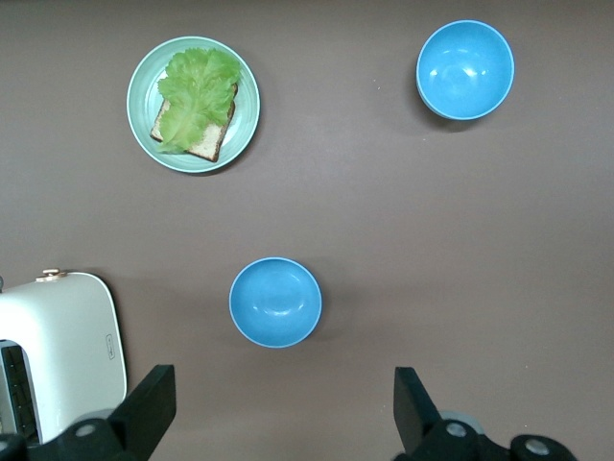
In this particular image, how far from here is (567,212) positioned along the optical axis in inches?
22.43

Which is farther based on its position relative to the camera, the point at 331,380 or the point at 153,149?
the point at 331,380

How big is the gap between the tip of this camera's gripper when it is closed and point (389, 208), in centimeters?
44.5

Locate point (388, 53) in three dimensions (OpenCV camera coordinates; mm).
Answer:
(118, -274, 558)

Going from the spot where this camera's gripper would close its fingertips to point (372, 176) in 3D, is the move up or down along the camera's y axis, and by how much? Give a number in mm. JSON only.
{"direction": "up", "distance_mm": 152}

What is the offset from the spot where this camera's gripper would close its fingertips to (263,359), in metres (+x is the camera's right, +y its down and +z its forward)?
(-0.065, 0.140, 0.436)

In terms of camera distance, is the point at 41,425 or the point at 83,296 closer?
the point at 41,425

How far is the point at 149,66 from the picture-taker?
55.1 centimetres

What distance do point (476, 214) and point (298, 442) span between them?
1.527ft

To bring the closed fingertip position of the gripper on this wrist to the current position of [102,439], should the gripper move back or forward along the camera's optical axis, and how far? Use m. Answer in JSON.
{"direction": "back", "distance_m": 0.065}

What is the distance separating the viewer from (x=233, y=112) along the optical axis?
0.56 metres

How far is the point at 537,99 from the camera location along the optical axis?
21.96 inches

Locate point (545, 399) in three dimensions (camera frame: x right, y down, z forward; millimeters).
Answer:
(379, 264, 593)

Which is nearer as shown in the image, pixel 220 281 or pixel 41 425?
pixel 41 425

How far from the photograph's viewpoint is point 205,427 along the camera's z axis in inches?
24.09

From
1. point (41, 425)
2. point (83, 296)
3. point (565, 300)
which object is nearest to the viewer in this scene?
point (41, 425)

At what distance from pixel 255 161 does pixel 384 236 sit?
0.23m

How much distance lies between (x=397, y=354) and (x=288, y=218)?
0.915ft

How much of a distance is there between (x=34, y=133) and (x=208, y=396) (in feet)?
1.65

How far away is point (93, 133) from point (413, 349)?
60.9 centimetres

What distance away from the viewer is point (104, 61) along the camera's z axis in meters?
0.57

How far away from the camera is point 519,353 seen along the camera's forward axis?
0.59 m

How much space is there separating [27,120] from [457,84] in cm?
66.6

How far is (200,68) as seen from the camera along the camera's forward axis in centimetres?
53.6

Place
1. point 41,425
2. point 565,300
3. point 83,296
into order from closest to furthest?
point 41,425 < point 83,296 < point 565,300

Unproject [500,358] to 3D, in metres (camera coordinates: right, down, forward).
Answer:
(0.304, 0.198, 0.590)

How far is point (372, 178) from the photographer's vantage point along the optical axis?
1.881 feet
